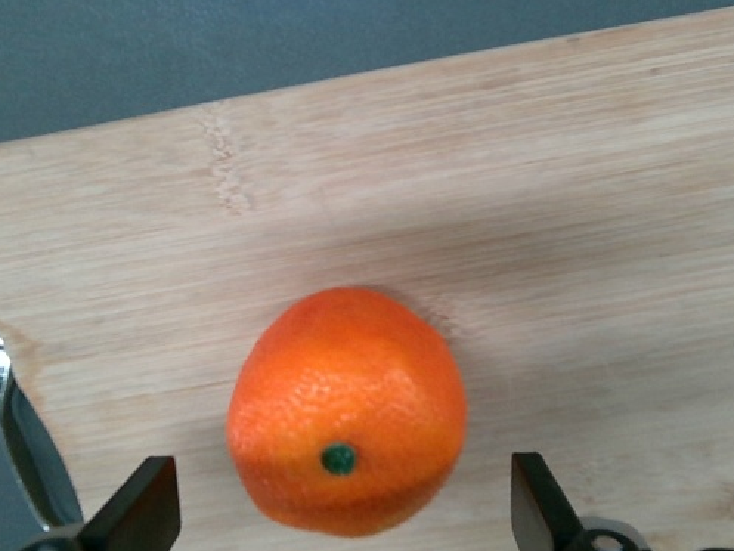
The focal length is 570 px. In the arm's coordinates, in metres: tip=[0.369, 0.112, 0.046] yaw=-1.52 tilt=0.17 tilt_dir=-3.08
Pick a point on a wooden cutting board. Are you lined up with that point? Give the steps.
Wooden cutting board: pixel (612, 209)
Spot straight below the gripper: (346, 491)
Gap right in the picture ≈ 0.087 m
Gap up in the picture ≈ 0.074 m
Picture right, in the arm's axes = (cos(yaw), sin(yaw)) = (cos(-1.52), sin(-1.52)) = (0.051, -0.999)
Picture up, in the arm's axes = (-sin(yaw), cos(yaw)) = (0.999, 0.051)
Move = gap right × picture right + gap up × picture up = 0.087 × (0.051, -0.999) + 0.074 × (0.999, 0.051) = (0.078, -0.083) m
New position = tip + move = (0.369, 0.112) + (0.078, -0.083) = (0.447, 0.029) m
Length of the move = √(0.078² + (-0.083)²) = 0.114 m
Lined up (within 0.02 m)? 0.114 ≥ 0.02, so no
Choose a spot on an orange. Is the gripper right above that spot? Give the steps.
Orange: pixel (346, 415)
Spot straight below the gripper: (346, 491)
Gap right in the picture ≈ 0.001 m
Gap up in the picture ≈ 0.029 m
Picture right, in the arm's axes = (cos(yaw), sin(yaw)) = (cos(-1.52), sin(-1.52)) = (0.051, -0.999)
Picture up, in the arm's axes = (-sin(yaw), cos(yaw)) = (0.999, 0.051)
Move = gap right × picture right + gap up × picture up = 0.001 × (0.051, -0.999) + 0.029 × (0.999, 0.051) = (0.029, 0.000) m
New position = tip + move = (0.369, 0.112) + (0.029, 0.000) = (0.398, 0.112) m
Length of the move = √(0.029² + 0.000²) = 0.029 m
Lined up (within 0.02 m)? 0.029 ≥ 0.02, so no
